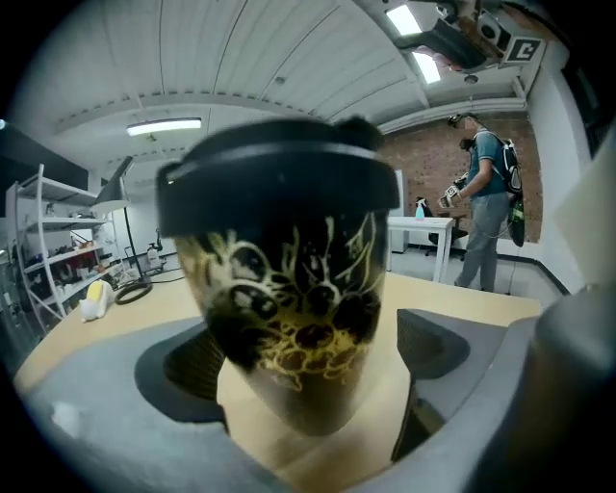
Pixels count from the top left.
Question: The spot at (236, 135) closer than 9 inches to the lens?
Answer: Yep

